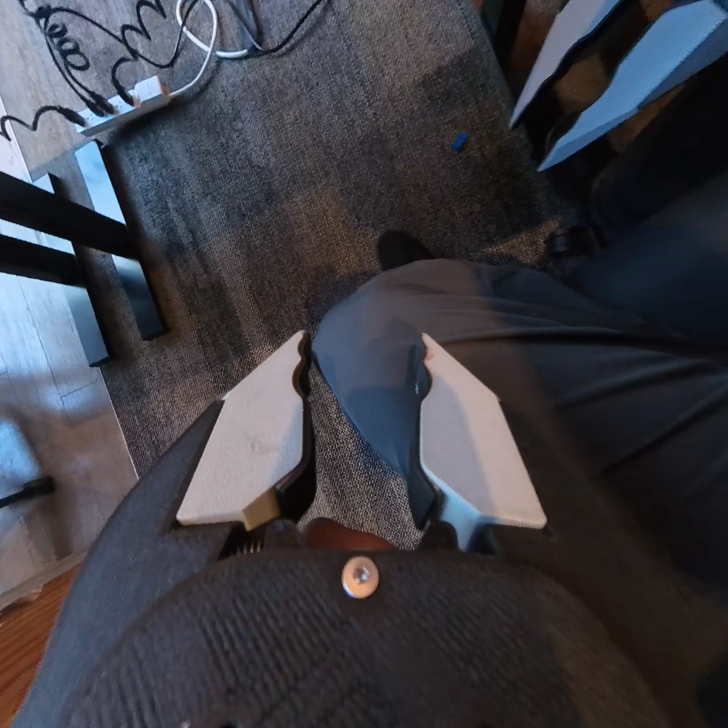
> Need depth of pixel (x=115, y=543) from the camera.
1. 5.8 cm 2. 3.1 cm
1
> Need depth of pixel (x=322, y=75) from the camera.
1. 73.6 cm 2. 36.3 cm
1
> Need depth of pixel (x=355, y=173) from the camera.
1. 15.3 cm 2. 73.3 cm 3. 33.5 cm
2
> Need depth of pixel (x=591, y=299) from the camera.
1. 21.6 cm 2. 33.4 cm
1
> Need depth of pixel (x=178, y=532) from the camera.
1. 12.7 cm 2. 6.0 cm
2
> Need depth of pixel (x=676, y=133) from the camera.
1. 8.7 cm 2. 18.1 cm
2
